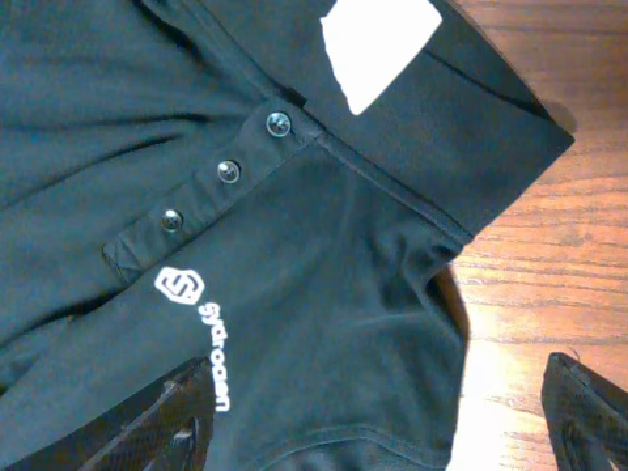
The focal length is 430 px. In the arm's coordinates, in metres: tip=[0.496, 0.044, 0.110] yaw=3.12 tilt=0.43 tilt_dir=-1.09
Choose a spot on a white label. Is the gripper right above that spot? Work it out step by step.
White label: at (377, 30)
Spot straight below the gripper: (427, 293)
Gap right in the image ≈ -0.024 m
Gap up in the image ≈ 0.125 m
Image right, in the arm's axes = (cos(yaw), sin(yaw)) = (cos(3.12), sin(3.12)) = (-1.000, 0.022)
Image up, in the arm's axes = (-sin(yaw), cos(yaw)) = (-0.022, -1.000)
Move = gap right × image right + gap up × image up = -0.024 × (-1.000, 0.022) + 0.125 × (-0.022, -1.000) = (0.021, -0.126) m
Target = tip + move = (0.496, 0.044) + (0.021, -0.126) = (0.517, -0.082) m
Length of the move = √(0.021² + (-0.126)²) = 0.128 m
Lined up (within 0.02 m)? 0.128 ≥ 0.02, so no
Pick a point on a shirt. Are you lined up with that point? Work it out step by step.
Shirt: at (212, 220)
Spot straight below the gripper: (427, 293)
Gap right in the image ≈ -0.112 m
Gap up in the image ≈ 0.035 m
Image right, in the arm's axes = (cos(yaw), sin(yaw)) = (cos(3.12), sin(3.12)) = (-1.000, 0.022)
Image up, in the arm's axes = (-sin(yaw), cos(yaw)) = (-0.022, -1.000)
Move = gap right × image right + gap up × image up = -0.112 × (-1.000, 0.022) + 0.035 × (-0.022, -1.000) = (0.111, -0.037) m
Target = tip + move = (0.496, 0.044) + (0.111, -0.037) = (0.607, 0.007) m
Length of the move = √(0.111² + (-0.037)²) = 0.117 m
Lined up (within 0.02 m)? 0.117 ≥ 0.02, so no
